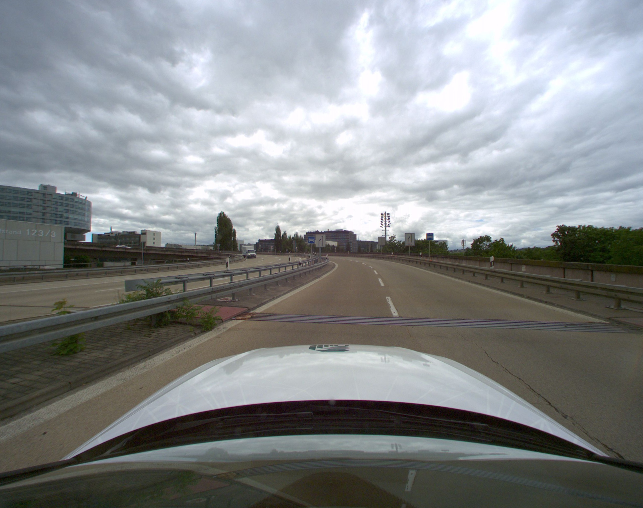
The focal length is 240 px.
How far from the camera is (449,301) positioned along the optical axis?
788 cm

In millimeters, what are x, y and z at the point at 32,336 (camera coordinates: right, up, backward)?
(-3486, -988, -3011)

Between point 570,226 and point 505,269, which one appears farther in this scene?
point 570,226

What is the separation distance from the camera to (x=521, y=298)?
26.2 feet

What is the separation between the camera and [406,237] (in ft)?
100

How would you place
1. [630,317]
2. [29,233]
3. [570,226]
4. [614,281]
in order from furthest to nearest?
1. [570,226]
2. [29,233]
3. [614,281]
4. [630,317]

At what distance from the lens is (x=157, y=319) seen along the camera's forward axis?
5.04 metres

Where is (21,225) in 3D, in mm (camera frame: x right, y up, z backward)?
(-64257, 6040, -53200)

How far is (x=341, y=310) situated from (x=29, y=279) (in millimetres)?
23841

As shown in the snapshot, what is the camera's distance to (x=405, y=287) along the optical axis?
11.1 meters

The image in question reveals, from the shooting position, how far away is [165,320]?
505 centimetres

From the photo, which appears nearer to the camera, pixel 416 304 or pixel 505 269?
pixel 416 304

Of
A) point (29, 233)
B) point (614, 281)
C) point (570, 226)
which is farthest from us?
point (570, 226)

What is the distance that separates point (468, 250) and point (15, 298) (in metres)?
76.6

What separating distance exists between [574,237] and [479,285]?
2662 inches

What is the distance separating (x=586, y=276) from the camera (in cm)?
809

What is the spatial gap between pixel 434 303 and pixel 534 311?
244cm

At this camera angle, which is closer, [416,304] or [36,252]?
[416,304]

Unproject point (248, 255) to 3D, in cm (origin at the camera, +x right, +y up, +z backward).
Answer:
(-1816, -34, -6108)

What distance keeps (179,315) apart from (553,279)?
10.9 m

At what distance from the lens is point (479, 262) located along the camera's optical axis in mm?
15107

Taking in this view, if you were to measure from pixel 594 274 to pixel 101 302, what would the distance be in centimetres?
1597

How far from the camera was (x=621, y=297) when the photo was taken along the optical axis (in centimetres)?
578
